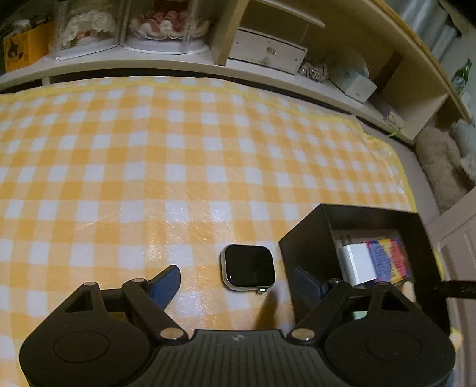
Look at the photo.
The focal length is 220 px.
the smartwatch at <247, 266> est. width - 2 in.
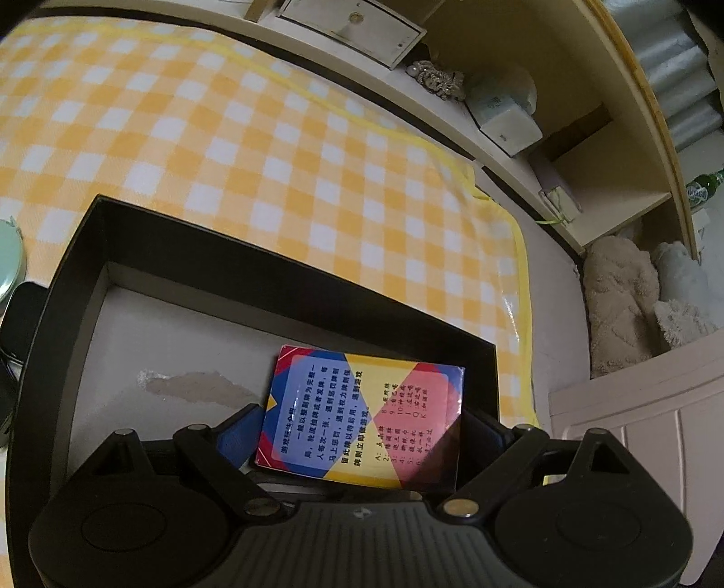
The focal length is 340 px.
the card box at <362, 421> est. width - 2 in.
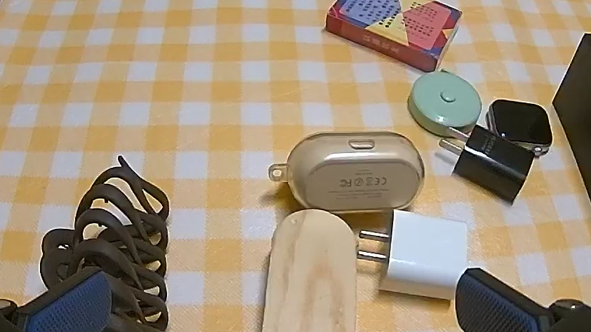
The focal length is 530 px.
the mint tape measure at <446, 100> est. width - 2 in.
